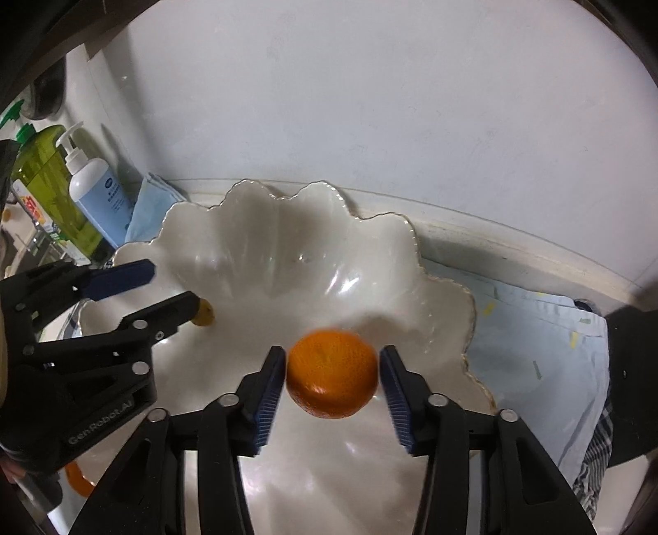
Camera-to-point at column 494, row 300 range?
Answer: about 18.5 centimeters
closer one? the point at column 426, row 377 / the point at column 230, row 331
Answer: the point at column 426, row 377
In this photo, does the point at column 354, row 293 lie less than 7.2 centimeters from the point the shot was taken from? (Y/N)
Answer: N
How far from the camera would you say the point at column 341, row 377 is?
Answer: about 9.5 centimeters
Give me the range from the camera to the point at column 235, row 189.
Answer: about 18.3 centimeters
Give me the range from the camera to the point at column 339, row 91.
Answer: about 11.9 centimeters
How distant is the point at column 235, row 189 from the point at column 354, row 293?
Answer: about 12.4 centimeters
